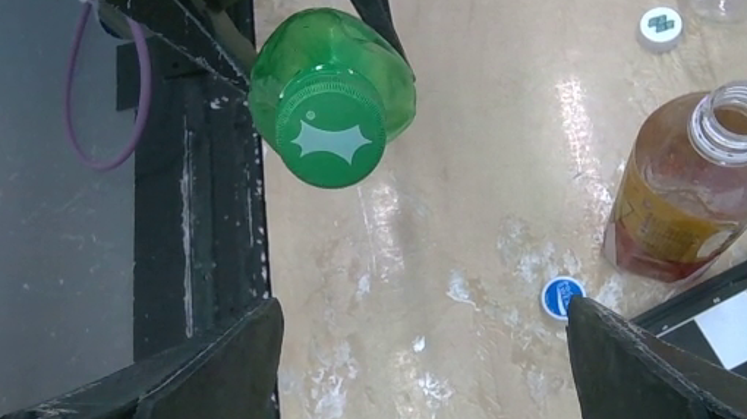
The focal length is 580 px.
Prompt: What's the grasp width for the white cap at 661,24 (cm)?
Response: Probably around 3.0 centimeters.

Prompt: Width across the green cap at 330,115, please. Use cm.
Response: Just about 2.8 centimeters.

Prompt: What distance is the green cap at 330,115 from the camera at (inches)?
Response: 5.8 inches or so.

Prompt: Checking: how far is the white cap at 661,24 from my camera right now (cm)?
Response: Looks like 40.9 centimeters.

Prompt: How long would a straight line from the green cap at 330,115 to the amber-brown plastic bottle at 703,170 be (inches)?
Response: The distance is about 6.5 inches.

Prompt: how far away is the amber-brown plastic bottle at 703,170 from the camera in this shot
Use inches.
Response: 9.3 inches.

